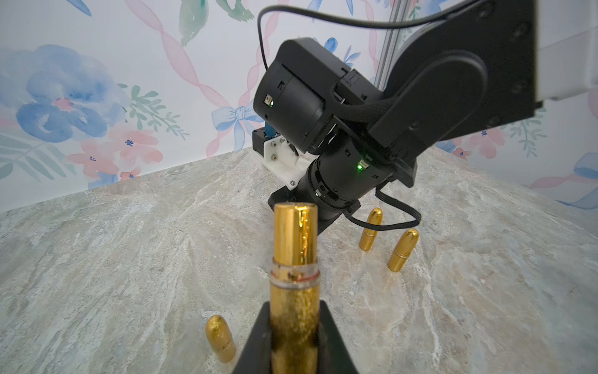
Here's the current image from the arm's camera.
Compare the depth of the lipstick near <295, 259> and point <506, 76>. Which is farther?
point <506, 76>
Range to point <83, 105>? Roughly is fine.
approx. 36 centimetres
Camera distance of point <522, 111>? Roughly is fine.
approx. 11 centimetres
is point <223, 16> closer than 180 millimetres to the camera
no
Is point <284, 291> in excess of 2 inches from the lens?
yes
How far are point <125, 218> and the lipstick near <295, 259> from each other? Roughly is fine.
approx. 40 centimetres
